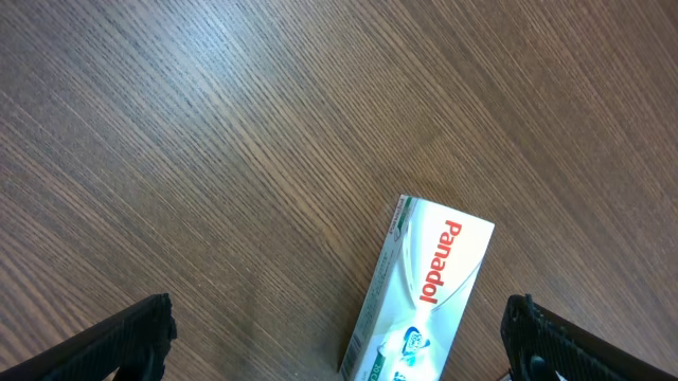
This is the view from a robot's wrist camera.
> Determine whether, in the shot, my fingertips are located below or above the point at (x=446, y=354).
In the shot, the fingertips are above the point at (x=446, y=354).
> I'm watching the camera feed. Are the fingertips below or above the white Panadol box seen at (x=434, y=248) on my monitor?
In the photo, the fingertips are below the white Panadol box seen at (x=434, y=248).
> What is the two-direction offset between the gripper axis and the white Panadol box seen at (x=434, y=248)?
The in-plane displacement from the gripper axis to the white Panadol box seen at (x=434, y=248) amounts to 53 mm to the right and 39 mm down.
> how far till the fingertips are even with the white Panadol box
Close to 86 mm.
